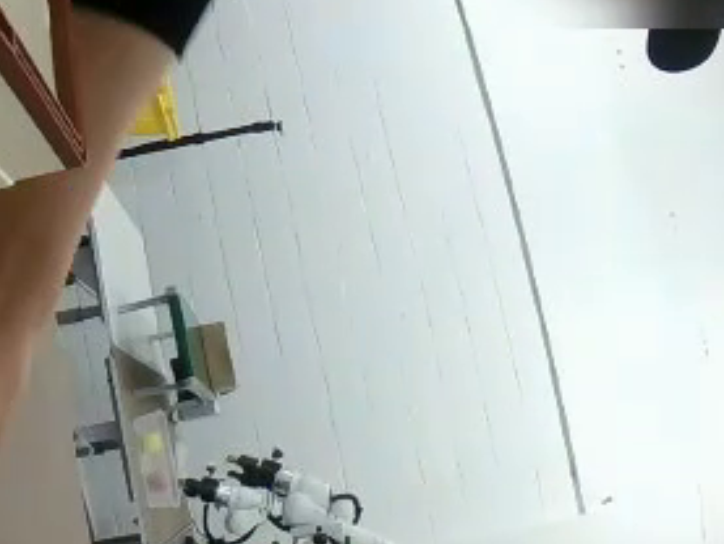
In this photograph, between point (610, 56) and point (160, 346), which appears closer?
point (160, 346)

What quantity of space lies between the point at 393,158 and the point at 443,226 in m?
0.434

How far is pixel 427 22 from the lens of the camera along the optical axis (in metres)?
5.003

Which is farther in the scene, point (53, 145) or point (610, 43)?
point (610, 43)

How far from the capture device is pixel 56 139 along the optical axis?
1.288ft

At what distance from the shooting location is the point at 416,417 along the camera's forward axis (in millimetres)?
4596

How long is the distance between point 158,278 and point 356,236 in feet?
3.365

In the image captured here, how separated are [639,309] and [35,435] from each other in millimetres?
4114

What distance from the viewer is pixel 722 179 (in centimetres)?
480.9

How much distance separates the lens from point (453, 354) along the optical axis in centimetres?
465.8

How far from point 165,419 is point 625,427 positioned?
2550 millimetres

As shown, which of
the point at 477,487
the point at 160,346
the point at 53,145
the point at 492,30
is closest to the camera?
the point at 53,145

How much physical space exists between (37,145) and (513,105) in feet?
15.355

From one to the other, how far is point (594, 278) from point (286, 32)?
2065 millimetres

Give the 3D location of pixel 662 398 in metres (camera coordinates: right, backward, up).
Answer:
(1.524, -4.601, -0.616)

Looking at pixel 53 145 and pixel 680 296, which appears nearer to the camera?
pixel 53 145

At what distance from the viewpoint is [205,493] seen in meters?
3.151

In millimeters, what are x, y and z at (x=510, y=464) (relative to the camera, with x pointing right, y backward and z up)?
(741, -4549, -928)

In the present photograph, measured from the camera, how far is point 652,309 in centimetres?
468.8

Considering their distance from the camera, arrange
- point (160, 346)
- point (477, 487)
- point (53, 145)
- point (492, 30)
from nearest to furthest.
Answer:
point (53, 145)
point (160, 346)
point (477, 487)
point (492, 30)

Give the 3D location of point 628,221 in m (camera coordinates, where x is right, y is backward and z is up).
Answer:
(1.380, -4.780, 0.271)

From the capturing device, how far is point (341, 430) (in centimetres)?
458.4

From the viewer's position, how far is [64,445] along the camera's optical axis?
1.100 m
